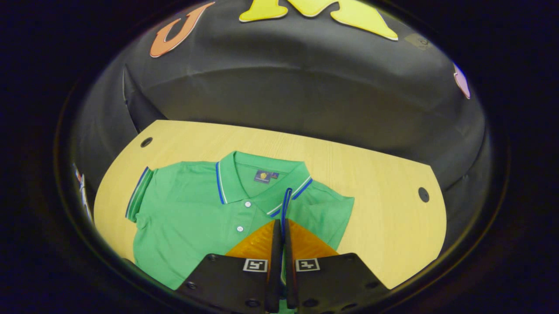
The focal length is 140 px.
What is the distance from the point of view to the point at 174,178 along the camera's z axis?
0.737ft

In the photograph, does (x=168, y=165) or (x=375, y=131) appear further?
(x=375, y=131)

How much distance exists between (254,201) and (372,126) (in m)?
0.319

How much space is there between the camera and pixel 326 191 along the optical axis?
231 mm

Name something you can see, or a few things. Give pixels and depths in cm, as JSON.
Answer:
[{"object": "green shirt", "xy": [196, 214], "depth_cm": 17.7}, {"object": "pale wooden table", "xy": [371, 183], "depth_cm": 24.9}]

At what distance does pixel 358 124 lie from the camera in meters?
0.290

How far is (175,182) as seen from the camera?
21.9cm

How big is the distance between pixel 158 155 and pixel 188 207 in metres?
0.222

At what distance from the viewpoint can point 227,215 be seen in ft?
0.609

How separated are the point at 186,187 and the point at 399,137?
20.05 inches

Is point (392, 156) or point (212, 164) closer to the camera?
point (212, 164)

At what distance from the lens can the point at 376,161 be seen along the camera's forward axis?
30.1 centimetres

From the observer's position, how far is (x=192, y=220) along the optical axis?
0.551ft

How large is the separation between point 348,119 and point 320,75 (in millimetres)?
131

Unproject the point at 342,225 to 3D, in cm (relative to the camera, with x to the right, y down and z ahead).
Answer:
(9.5, 11.3, 18.2)

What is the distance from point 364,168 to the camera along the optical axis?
28.2cm

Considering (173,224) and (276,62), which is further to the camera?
(276,62)

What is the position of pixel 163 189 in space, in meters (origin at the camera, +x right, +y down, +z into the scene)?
(-0.228, 0.066, 0.203)
